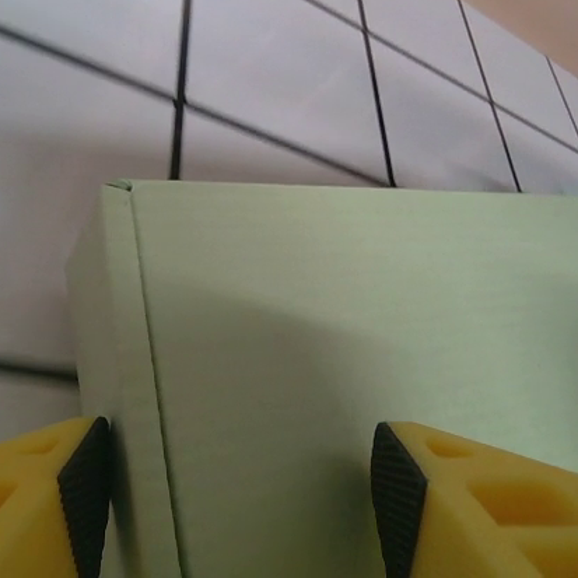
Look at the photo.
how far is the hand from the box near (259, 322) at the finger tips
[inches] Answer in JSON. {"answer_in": 0.8}
